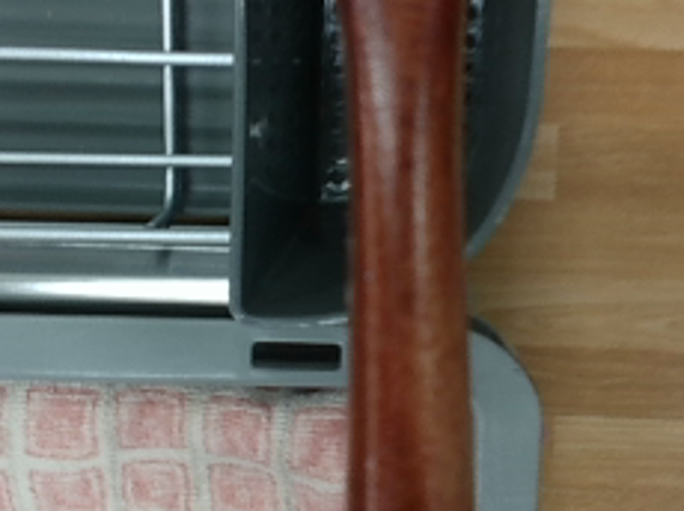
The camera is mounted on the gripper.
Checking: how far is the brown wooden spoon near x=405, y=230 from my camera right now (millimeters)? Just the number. 86
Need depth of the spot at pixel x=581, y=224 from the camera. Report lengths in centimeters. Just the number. 32.1
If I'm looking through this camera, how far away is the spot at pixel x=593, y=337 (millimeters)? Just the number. 330
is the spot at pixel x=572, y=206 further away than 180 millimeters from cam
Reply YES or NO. YES
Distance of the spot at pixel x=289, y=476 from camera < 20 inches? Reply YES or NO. YES
